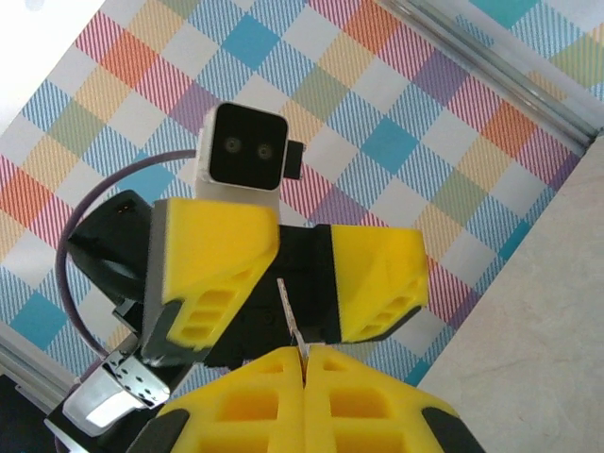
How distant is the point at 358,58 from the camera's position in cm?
74.8

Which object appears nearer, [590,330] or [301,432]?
[301,432]

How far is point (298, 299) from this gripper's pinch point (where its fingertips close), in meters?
0.10

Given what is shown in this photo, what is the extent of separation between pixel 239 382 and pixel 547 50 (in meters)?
0.80

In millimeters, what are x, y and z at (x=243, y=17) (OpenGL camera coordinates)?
(-111, 427, -748)

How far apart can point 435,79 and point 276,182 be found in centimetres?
67.8

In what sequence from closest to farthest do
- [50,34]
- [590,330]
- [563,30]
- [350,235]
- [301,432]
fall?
[301,432] < [350,235] < [590,330] < [563,30] < [50,34]

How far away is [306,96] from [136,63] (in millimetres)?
349

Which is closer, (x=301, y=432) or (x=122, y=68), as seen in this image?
(x=301, y=432)

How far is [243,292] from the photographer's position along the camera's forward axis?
0.12 meters

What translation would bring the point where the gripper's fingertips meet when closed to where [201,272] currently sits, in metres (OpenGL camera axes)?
(-0.029, 0.022, -0.014)

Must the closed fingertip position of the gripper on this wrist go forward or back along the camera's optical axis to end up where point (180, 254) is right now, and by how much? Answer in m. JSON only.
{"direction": "forward", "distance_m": 0.017}

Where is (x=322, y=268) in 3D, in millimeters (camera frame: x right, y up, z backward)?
(13, -21, -193)

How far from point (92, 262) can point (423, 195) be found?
25.41 inches

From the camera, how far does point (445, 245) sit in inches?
29.29

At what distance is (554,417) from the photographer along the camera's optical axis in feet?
1.30

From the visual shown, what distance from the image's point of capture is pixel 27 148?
0.73 m

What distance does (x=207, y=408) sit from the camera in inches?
2.56

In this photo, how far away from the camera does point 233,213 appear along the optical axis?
0.11m

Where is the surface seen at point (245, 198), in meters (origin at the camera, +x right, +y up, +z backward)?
(-0.027, 0.015, -0.197)

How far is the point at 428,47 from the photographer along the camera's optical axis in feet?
2.46

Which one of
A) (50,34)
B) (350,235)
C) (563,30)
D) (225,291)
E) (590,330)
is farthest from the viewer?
(50,34)

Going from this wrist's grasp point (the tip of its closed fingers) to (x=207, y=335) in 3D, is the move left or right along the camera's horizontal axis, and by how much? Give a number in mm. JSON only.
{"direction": "left", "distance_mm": 34}

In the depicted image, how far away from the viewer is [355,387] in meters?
0.07

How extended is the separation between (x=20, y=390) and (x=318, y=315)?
83.7 centimetres

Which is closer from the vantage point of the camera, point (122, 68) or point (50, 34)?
point (122, 68)

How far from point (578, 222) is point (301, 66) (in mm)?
561
